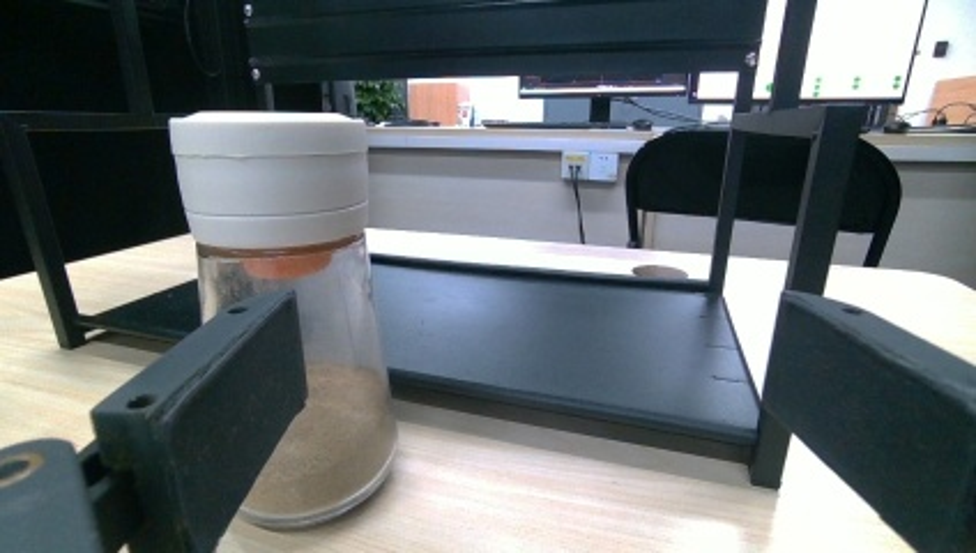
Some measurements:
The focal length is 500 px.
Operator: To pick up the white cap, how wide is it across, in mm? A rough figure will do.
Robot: 44 mm
